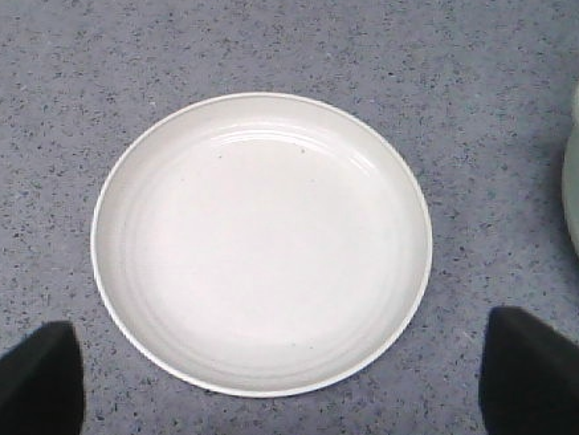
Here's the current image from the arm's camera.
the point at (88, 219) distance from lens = 40.9 cm
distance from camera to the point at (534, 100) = 47.6 cm
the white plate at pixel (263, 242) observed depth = 39.8 cm
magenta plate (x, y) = not in frame
